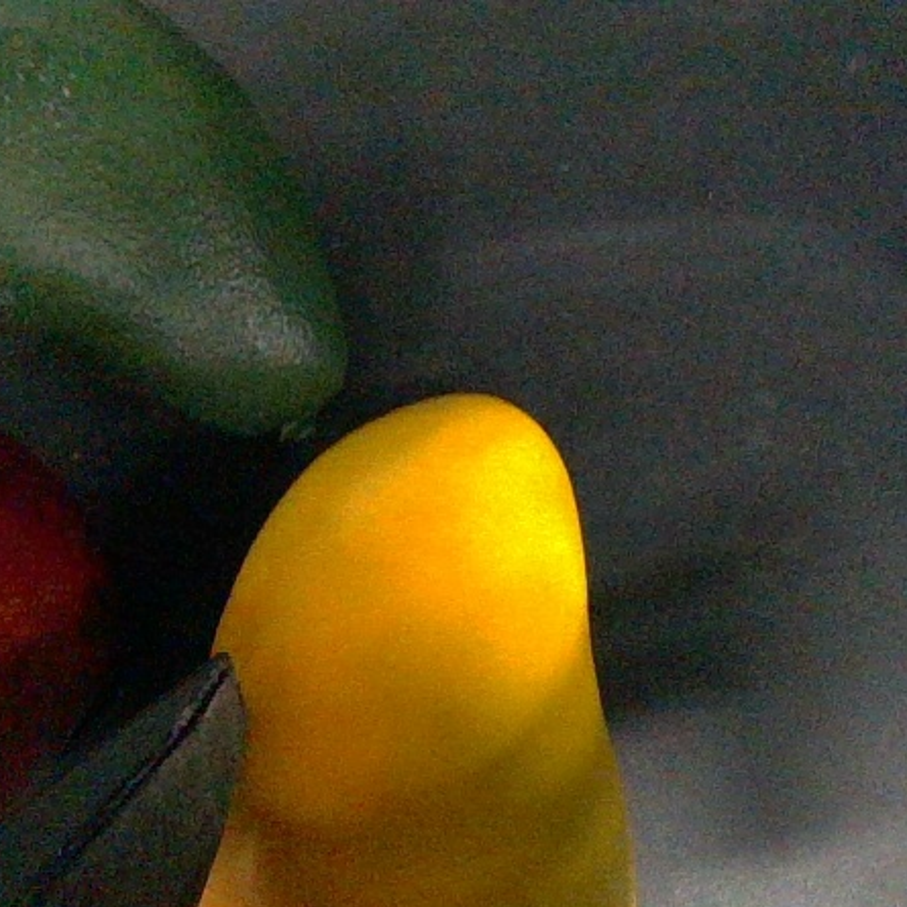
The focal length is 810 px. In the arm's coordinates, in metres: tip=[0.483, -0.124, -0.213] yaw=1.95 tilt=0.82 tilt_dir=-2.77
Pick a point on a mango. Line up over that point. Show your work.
Mango: at (433, 714)
Going straight down, the gripper lands at: (558, 681)
Gap right in the picture ≈ -0.016 m
Gap up in the picture ≈ -0.004 m
Picture right, in the arm's axes = (cos(yaw), sin(yaw)) = (cos(1.95), sin(1.95)) = (-0.370, 0.929)
Picture up, in the arm's axes = (-sin(yaw), cos(yaw)) = (-0.929, -0.370)
Move = gap right × picture right + gap up × picture up = -0.016 × (-0.370, 0.929) + (-0.004) × (-0.929, -0.370) = (0.010, -0.013) m
Goal = tip + move = (0.483, -0.124) + (0.010, -0.013) = (0.493, -0.137) m
Distance to move = √(0.010² + (-0.013)²) = 0.016 m
Lined up to begin with (within 0.02 m)? 0.016 < 0.02, so yes
